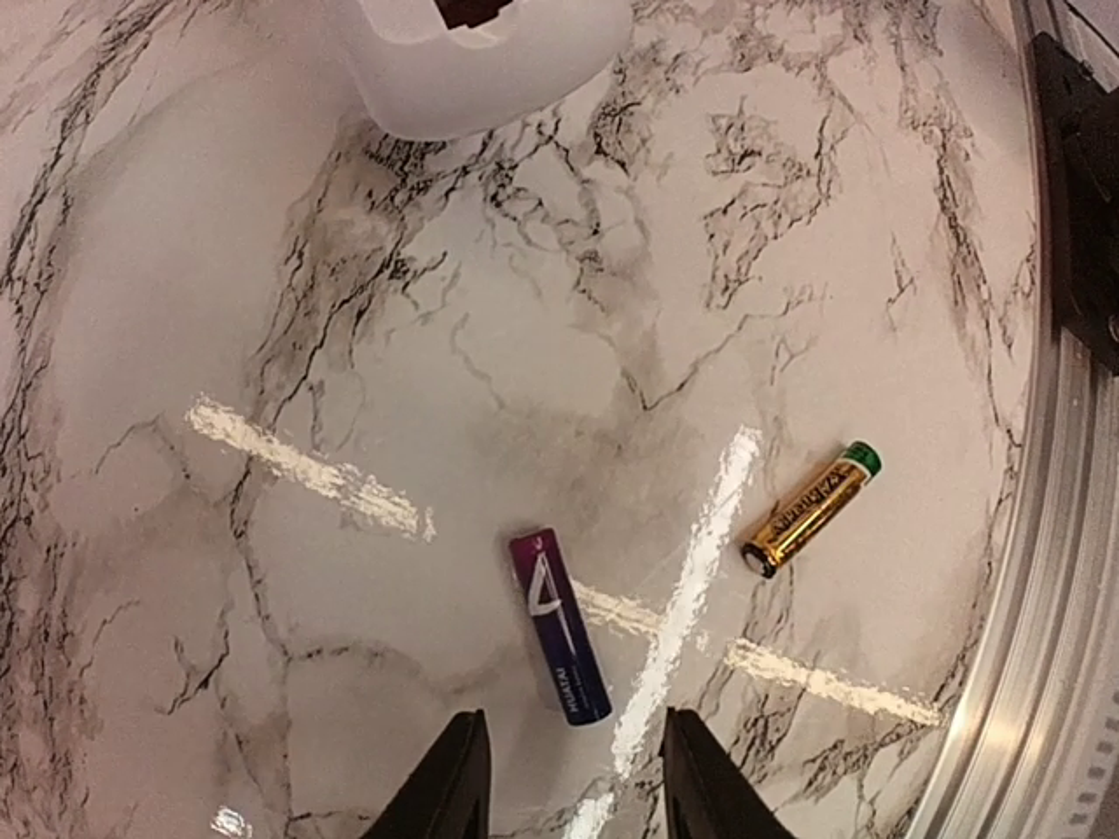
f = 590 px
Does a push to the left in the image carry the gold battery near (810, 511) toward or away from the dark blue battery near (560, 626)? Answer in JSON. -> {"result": "toward"}
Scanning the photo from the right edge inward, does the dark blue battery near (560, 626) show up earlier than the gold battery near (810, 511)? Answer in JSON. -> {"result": "no"}
